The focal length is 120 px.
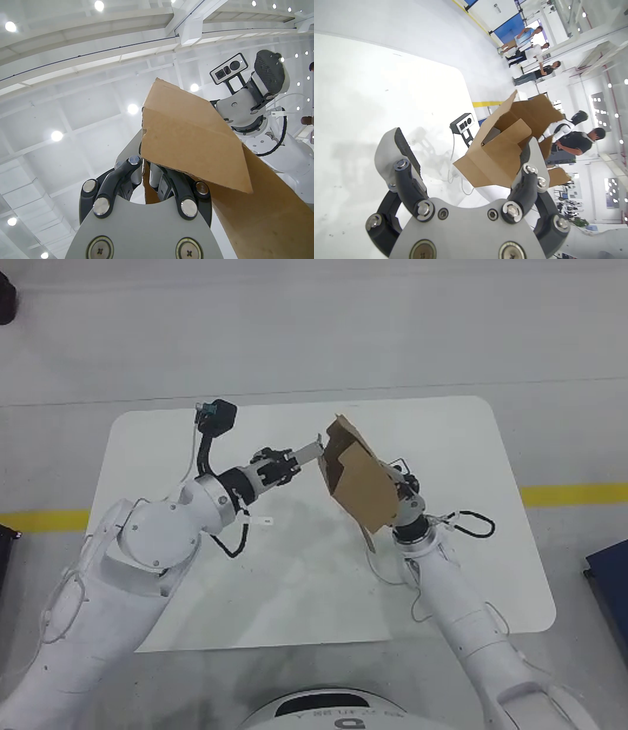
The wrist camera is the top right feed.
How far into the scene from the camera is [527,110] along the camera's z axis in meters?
0.149

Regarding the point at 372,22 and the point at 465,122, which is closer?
the point at 465,122

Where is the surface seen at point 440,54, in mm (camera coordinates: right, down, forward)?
(-381, -1111, 1647)

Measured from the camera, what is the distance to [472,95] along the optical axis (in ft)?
6.799

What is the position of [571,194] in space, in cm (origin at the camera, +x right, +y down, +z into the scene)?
(465.4, 276.4, 487.0)

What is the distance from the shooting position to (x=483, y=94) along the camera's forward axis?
240.5 centimetres

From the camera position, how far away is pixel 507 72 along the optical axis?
4405 millimetres

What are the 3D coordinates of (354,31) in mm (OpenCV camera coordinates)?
(-944, -848, 866)

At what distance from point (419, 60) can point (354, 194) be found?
0.470 metres

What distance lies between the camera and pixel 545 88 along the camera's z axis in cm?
599.1

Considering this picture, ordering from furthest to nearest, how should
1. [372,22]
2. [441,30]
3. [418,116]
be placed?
1. [441,30]
2. [372,22]
3. [418,116]

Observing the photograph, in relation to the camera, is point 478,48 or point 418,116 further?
point 478,48

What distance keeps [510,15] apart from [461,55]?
2.651 metres

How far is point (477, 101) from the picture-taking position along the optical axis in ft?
7.033

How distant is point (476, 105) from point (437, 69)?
160.7cm

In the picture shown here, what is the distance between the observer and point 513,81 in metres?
4.614

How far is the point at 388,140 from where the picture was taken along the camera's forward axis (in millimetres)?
85

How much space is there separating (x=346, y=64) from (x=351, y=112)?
12.5 cm

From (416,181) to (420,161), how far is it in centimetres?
32.0

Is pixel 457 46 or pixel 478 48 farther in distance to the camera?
pixel 478 48

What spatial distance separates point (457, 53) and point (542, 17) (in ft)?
18.144

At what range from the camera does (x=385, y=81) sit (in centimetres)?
33.3

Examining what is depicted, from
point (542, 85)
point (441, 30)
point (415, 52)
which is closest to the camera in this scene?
point (415, 52)
